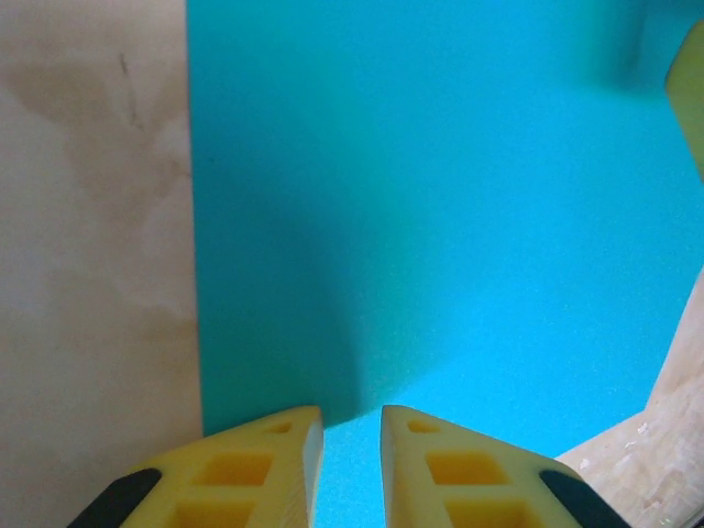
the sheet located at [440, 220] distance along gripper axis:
2 centimeters
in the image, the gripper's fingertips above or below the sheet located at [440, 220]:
Below
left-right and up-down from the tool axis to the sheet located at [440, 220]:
Right by 2 centimeters, up by 4 centimeters
